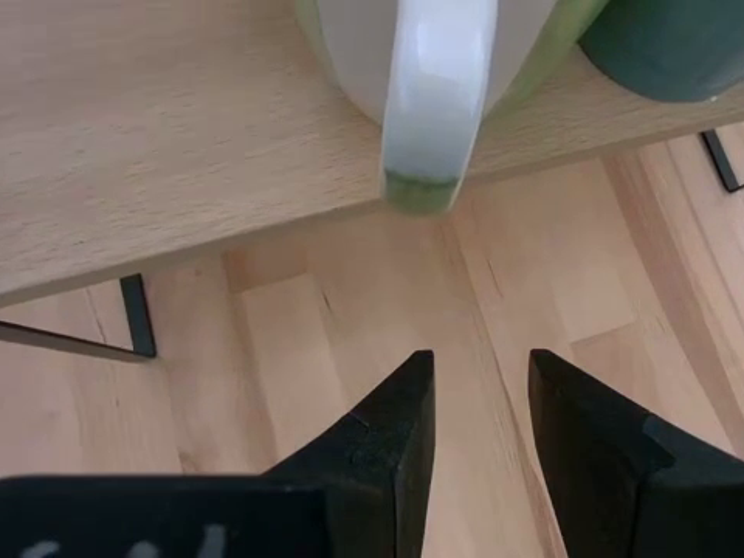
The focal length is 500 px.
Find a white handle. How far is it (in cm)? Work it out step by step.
Position in the image: (445, 28)
Opposite edges: (388, 97), (483, 109)
Size in pixels = √((483 - 388)² + (109 - 97)²) = 96 px
Real size ≈ 1.5 cm
Depth = focal length · real size / size in pixels = 500 · 1.5 / 96 = 7.8 cm
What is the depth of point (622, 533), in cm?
6.4
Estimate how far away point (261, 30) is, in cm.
17.1
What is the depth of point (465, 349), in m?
0.299
